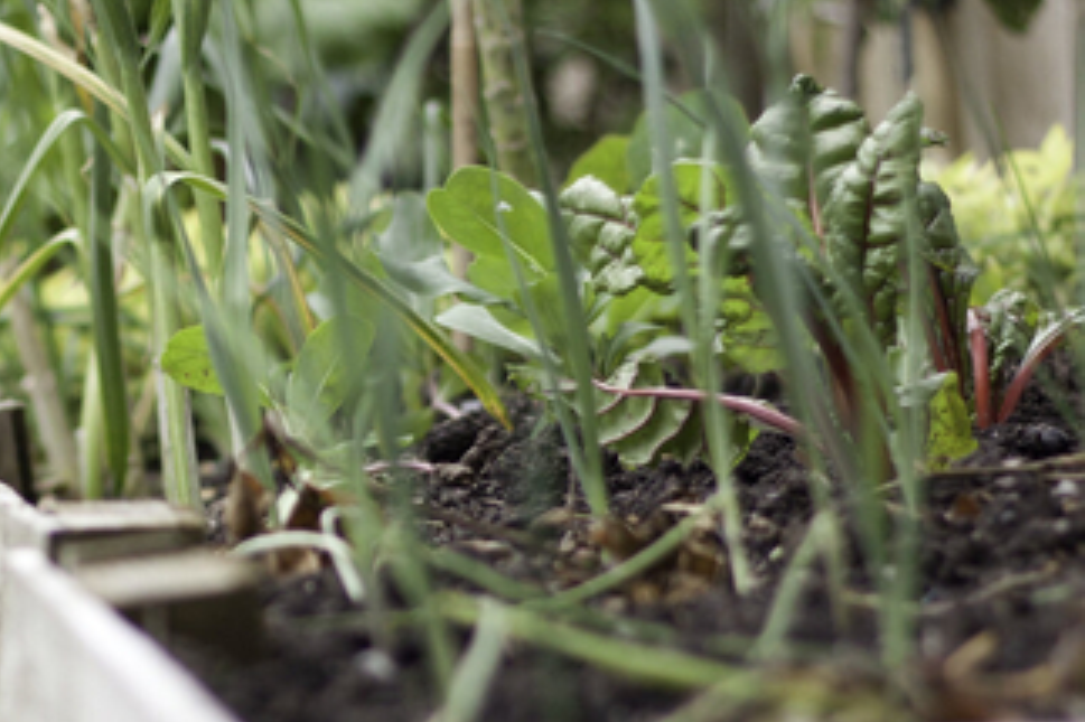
- Compared to 3 centimetres, is the leaf at (495, 219) wider? Reply YES or NO.
- YES
